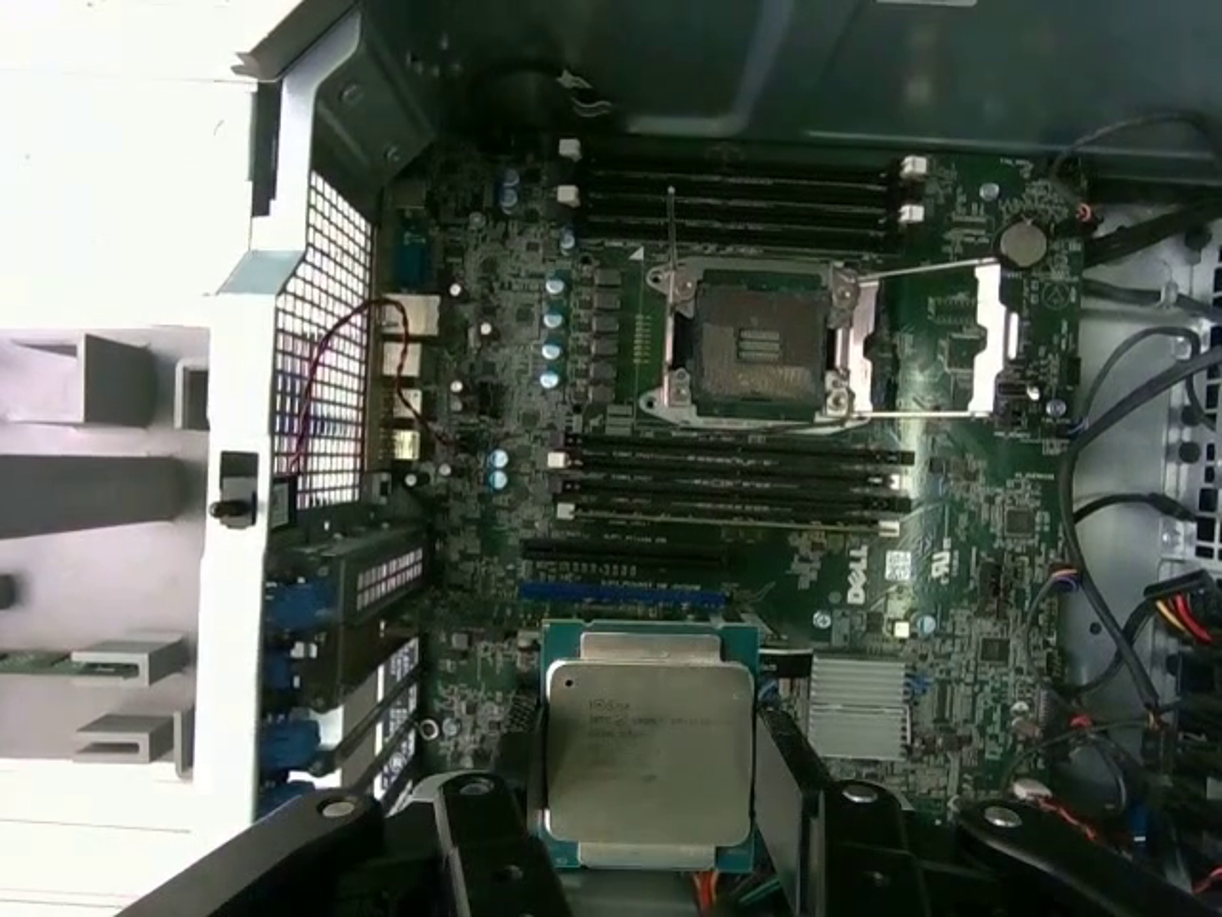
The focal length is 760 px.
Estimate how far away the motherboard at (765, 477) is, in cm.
34.3
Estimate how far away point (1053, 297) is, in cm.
33.9
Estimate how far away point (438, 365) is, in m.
0.34
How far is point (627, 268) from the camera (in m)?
0.34
